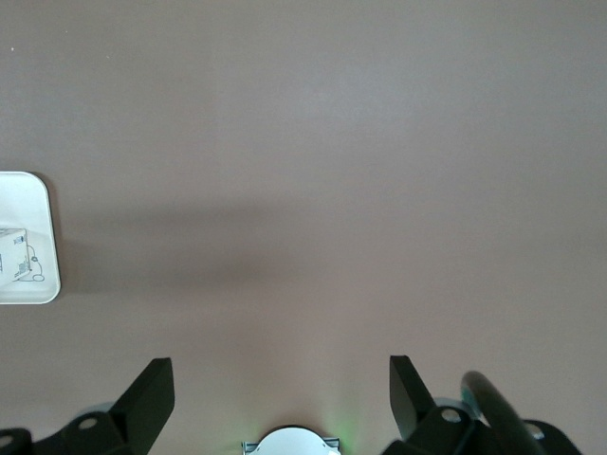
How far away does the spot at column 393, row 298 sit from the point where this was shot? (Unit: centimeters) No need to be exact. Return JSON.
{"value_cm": 65}
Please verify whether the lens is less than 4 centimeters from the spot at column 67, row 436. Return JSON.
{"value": false}
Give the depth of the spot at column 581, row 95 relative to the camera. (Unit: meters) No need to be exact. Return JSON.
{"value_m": 0.58}
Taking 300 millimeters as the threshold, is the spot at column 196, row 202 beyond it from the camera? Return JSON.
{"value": true}
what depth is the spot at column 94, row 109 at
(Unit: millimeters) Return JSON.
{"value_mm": 560}
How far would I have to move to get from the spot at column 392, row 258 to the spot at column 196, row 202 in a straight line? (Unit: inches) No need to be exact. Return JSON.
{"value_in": 13}
